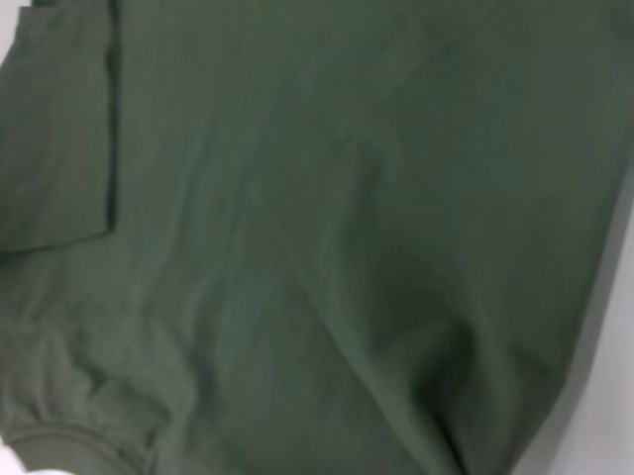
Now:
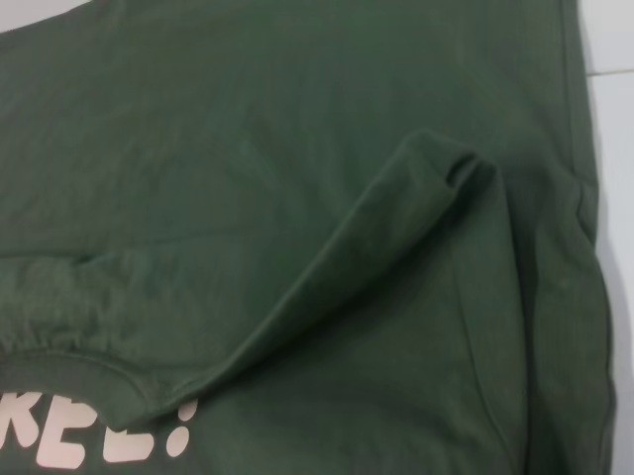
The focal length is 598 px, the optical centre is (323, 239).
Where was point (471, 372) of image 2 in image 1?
out of view
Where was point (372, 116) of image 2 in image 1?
out of view
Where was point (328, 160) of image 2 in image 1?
out of view
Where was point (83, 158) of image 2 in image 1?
out of view
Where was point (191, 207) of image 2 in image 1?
out of view
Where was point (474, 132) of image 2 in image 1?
out of view
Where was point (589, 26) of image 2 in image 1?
out of view
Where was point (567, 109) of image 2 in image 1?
out of view
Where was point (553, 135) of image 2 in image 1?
out of view
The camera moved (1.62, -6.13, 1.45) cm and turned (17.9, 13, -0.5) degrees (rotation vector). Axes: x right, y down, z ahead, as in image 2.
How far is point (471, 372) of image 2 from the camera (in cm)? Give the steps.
Same point in image 1: out of view, so can't triangulate
Depth: about 23.7 cm
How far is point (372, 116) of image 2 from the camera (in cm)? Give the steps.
Same point in image 1: out of view, so can't triangulate
Depth: about 32.8 cm
